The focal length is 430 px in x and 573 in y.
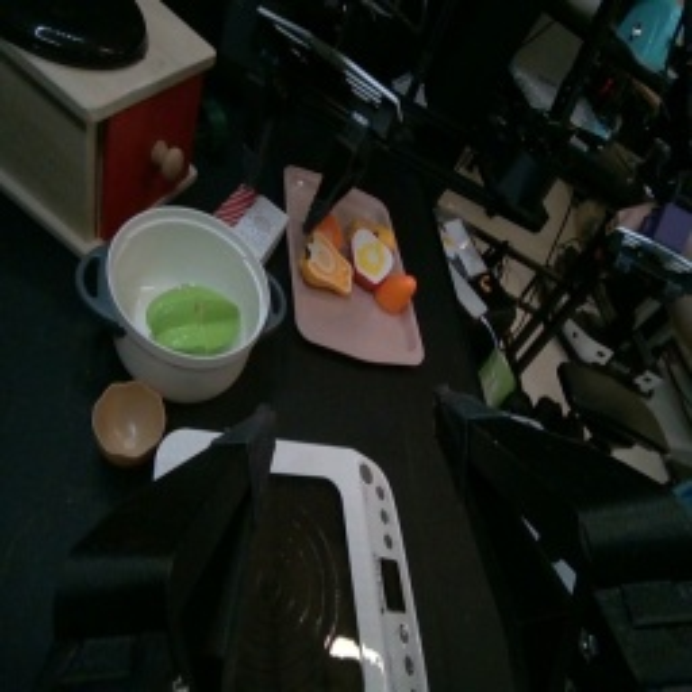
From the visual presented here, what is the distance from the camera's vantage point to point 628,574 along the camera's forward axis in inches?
2.82

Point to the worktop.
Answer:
[458, 541]

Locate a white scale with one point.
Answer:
(298,569)

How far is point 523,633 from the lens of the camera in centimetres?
10.0

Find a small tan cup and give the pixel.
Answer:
(128, 423)

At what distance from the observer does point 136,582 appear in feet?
0.226

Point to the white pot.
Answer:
(185, 298)

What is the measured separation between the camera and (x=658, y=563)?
0.236 ft
